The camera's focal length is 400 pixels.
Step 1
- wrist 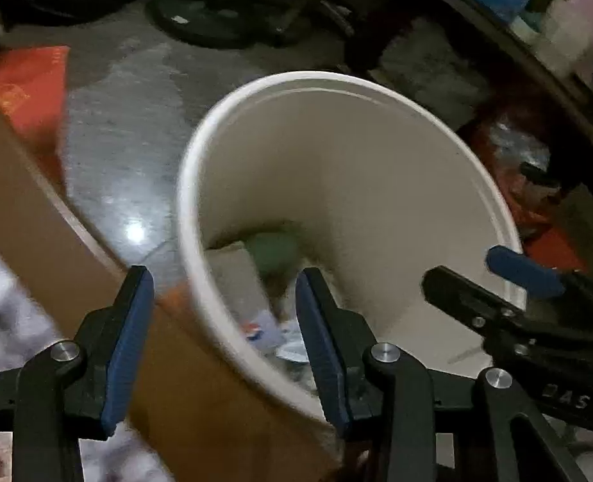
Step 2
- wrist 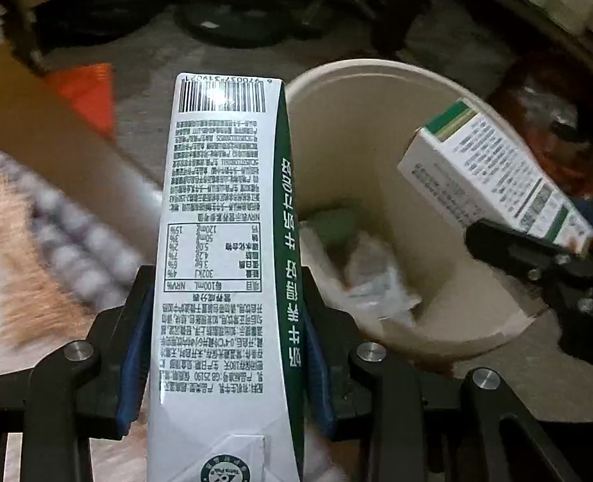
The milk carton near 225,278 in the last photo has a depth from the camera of 9.5 cm.
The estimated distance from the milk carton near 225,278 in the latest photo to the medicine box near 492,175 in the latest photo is 12.9 cm.
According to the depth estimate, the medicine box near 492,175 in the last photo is 16.0 cm from the camera.
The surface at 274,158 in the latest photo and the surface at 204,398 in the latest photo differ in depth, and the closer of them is the surface at 204,398 in the latest photo.
